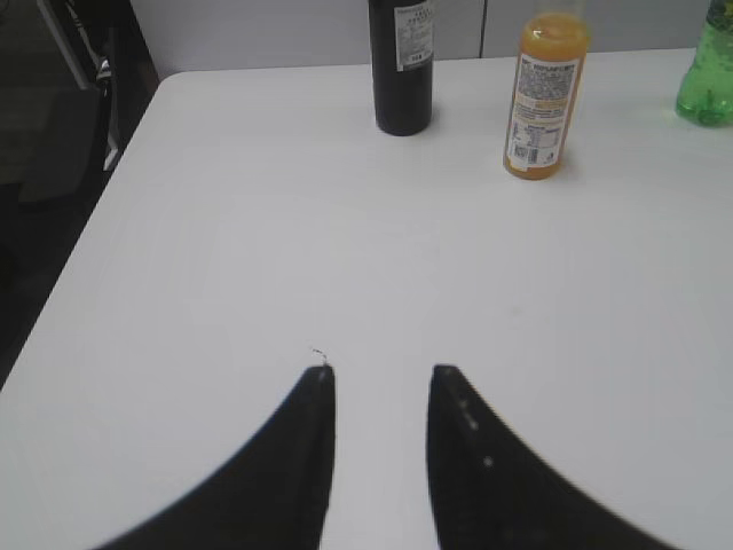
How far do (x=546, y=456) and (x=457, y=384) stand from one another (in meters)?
0.27

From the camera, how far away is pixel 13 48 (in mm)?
2237

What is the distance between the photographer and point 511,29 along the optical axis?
63.9 cm

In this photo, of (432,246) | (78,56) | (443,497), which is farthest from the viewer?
(78,56)

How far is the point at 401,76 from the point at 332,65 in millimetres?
176

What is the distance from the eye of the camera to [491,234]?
18.62 inches

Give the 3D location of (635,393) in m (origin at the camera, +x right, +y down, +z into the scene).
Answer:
(0.171, 0.087, 0.366)

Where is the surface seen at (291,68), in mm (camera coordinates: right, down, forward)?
(-94, -227, 672)

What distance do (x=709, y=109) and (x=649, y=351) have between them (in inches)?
11.13

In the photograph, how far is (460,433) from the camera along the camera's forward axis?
8.9 centimetres

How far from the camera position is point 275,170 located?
1.784 feet

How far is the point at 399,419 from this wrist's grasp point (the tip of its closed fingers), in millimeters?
255

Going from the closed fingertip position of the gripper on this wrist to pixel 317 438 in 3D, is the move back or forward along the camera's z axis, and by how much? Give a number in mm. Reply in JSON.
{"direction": "back", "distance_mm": 27}

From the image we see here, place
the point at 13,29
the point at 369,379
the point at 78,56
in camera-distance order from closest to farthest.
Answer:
1. the point at 369,379
2. the point at 78,56
3. the point at 13,29

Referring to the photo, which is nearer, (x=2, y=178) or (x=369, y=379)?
(x=369, y=379)

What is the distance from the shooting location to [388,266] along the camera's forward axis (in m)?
0.46

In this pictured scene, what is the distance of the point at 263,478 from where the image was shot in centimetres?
7.6

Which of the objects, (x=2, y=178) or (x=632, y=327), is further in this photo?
(x=2, y=178)

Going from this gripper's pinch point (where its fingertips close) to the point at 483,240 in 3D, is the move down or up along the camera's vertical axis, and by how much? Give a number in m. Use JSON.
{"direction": "up", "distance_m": 0.048}

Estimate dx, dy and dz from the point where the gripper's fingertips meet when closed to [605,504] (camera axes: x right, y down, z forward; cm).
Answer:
(13.1, 10.7, 20.3)

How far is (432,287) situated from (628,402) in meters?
0.15

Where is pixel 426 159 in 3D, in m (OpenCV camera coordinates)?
(0.055, -0.096, 0.547)

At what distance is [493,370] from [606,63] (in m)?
0.44

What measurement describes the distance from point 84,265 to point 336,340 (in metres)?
0.23

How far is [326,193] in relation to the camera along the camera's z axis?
519mm

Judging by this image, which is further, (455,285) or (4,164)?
(4,164)

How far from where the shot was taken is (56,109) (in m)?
0.65
